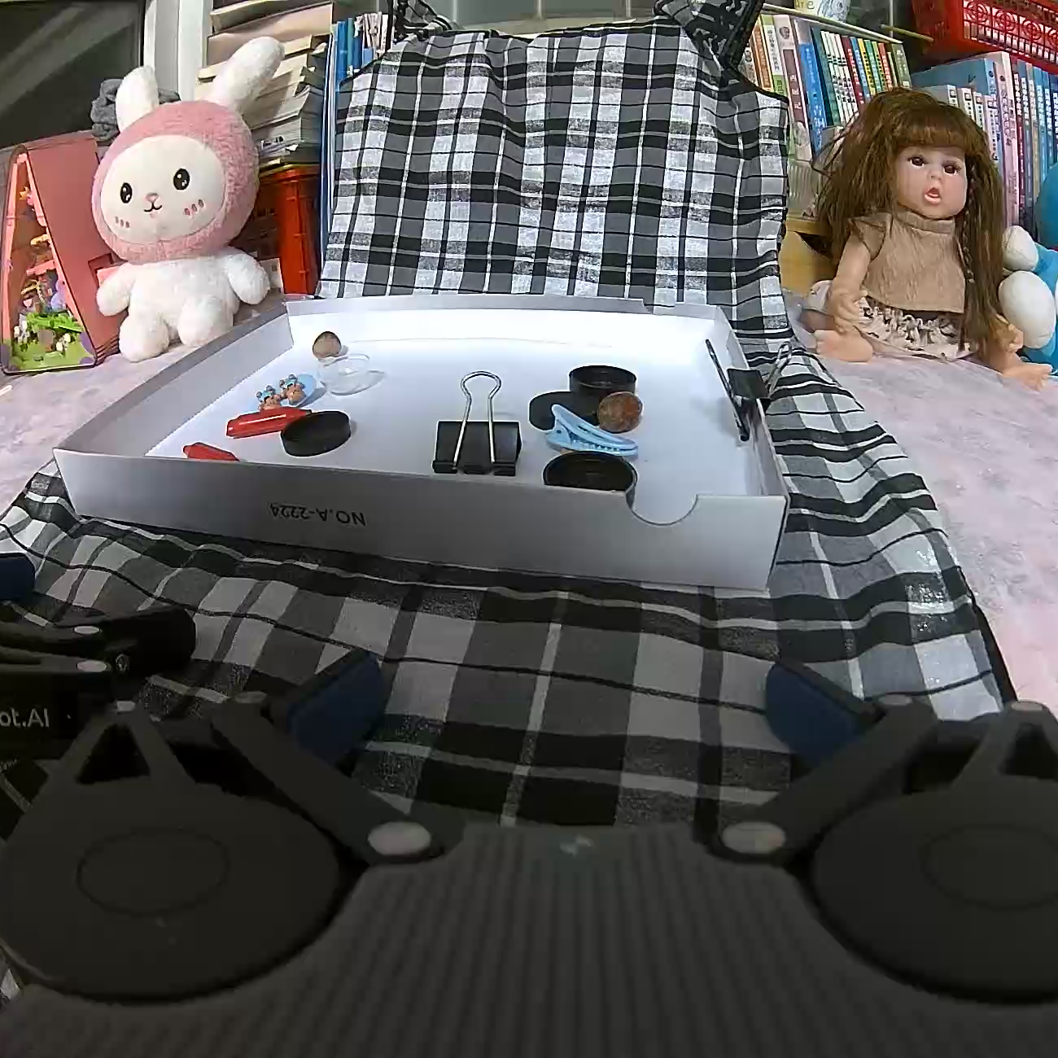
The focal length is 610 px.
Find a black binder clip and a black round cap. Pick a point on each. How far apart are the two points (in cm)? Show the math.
Black binder clip: pixel (488, 446), depth ≈ 23.8 cm
Black round cap: pixel (321, 431), depth ≈ 26.1 cm
Gap across the image ≈ 8.4 cm
Depth gap = 26.1 - 23.8 = 2.3 cm
Distance = sqrt(gap across the image^2 + depth gap^2) = sqrt(8.4^2 + 2.3^2) = 8.7 cm
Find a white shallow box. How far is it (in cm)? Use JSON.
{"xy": [706, 519], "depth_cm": 17.2}
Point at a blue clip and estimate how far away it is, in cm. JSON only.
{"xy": [574, 435], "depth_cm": 24.4}
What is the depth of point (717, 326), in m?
0.342
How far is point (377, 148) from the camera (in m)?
0.434
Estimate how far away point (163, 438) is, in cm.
27.3
